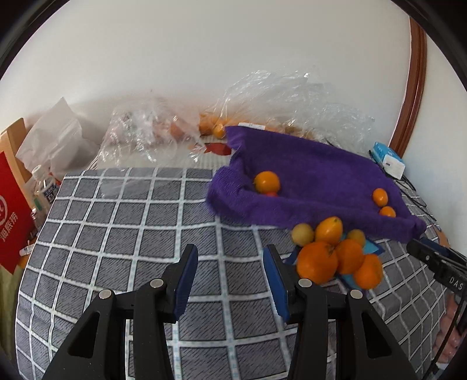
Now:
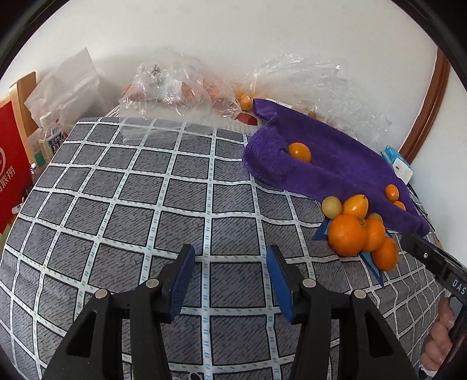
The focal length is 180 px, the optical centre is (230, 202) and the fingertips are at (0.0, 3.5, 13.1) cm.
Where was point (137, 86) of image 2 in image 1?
[110, 137]
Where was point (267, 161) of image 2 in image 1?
[228, 202]
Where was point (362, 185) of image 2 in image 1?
[338, 202]
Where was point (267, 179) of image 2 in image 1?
[232, 217]
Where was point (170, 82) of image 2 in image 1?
[141, 127]
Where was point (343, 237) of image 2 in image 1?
[309, 268]
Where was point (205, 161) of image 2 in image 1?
[175, 207]
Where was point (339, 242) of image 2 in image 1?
[307, 272]
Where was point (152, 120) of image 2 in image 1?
[128, 169]
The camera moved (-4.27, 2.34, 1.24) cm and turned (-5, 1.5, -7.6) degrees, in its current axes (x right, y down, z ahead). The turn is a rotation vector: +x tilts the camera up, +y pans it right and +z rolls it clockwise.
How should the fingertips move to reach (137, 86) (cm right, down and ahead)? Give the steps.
Same point in image 1: (110, 137)
Lens distortion: too large to triangulate
Estimated depth: about 20.0 cm
Right of the camera: about -13.9 cm
Down from the camera: about -17.5 cm
Offset = (right, down, depth) - fingertips = (-13.9, -17.5, 20.0) - (0.0, 3.5, 13.1) = (-13.9, -21.0, 6.9) cm
Would the fingertips close on that exact spot? no
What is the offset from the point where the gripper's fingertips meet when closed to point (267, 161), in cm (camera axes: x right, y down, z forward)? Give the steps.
Same point in image 1: (228, 202)
Lens distortion: small
With the camera's turn undone = (228, 202) rotated by (5, -1.5, 7.6) degrees = (224, 186)
Parallax in x = 224 - 267 = -43 px
Pixels from centre = 224 - 230 = -6 px
Depth = (focal length * move right - pixels from centre * move ahead) / parallax = (180 * (-4.27) - (-6) * 1.24) / (-43) = (-768.6 - (-7.44)) / (-43) = -761.16 / (-43) = 17.7 cm
Right of the camera: about 3.8 cm
Down from the camera: about -4.2 cm
Offset = (right, down, depth) - fingertips = (3.8, -4.2, 17.7) - (0.0, 3.5, 13.1) = (3.8, -7.7, 4.6) cm
Would the fingertips close on that exact spot? no
